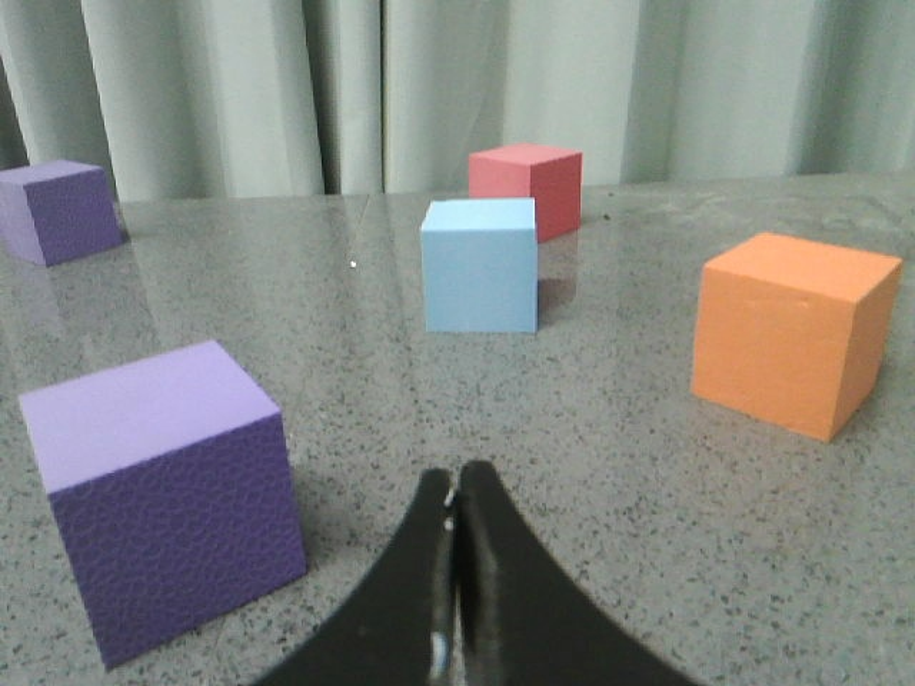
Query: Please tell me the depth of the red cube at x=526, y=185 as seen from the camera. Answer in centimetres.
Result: about 50.6 cm
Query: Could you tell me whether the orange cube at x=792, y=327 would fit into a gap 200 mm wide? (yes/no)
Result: yes
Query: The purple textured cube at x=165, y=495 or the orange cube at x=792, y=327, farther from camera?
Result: the orange cube
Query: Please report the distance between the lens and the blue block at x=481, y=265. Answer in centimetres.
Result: about 37.4 cm
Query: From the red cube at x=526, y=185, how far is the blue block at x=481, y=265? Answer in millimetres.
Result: about 154 mm
